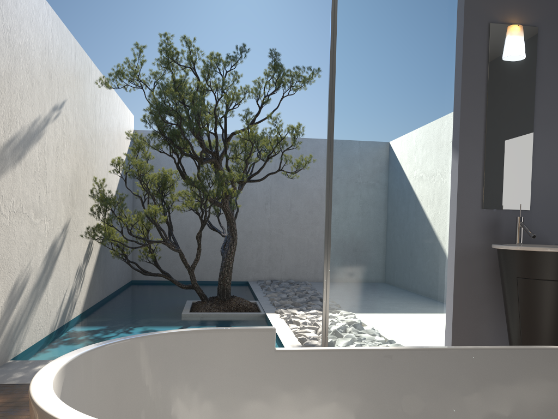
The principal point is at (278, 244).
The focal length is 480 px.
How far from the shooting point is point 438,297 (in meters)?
3.46

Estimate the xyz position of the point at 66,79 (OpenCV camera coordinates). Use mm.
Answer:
(-2145, -1667, 4872)

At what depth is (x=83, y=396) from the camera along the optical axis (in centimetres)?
125

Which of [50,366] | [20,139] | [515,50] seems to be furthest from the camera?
[20,139]

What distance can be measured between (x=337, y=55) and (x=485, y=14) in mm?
1054

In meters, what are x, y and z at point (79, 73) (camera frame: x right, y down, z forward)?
(-2.20, -1.89, 5.32)

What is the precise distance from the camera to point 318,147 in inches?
364

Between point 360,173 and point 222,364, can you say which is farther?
point 360,173

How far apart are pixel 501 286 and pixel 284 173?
2.62 metres

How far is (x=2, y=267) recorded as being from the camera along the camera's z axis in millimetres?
3486

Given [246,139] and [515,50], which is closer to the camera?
[515,50]

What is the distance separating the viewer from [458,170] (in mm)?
3322

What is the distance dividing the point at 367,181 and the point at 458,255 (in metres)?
0.81

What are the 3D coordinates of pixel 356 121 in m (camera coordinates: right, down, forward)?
(0.53, -0.85, 3.33)

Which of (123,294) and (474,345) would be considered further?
(123,294)

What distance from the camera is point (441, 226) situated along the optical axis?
3.45 metres

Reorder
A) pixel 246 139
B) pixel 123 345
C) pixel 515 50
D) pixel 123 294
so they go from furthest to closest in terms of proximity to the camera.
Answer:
pixel 123 294 > pixel 246 139 > pixel 515 50 > pixel 123 345

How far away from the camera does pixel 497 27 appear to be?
10.8ft

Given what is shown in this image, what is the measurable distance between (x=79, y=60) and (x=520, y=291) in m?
4.95

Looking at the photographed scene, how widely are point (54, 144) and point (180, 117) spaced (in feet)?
4.09

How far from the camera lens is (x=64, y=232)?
4.90 m

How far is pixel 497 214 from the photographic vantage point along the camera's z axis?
337 centimetres

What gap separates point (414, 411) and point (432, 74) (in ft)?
8.35
